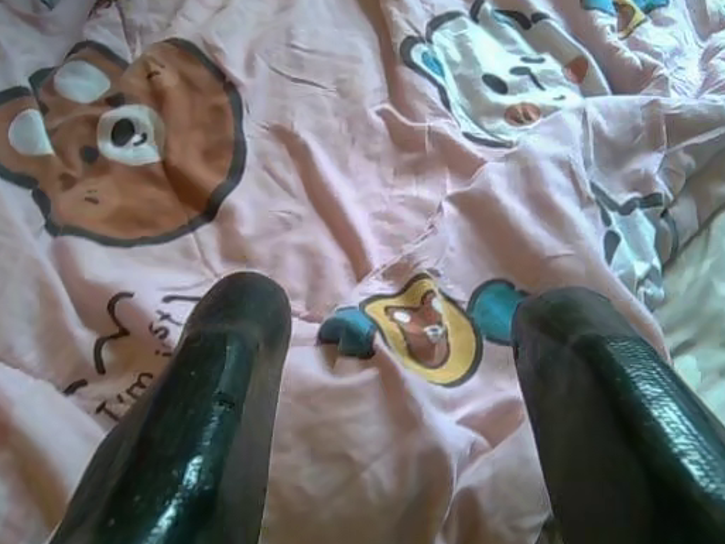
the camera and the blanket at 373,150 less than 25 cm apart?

No

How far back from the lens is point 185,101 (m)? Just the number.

0.433

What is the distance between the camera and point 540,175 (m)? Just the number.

0.359

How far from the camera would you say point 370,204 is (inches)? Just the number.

15.7

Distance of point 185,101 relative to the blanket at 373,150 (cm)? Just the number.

14.9

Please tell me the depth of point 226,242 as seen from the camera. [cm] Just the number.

37.6

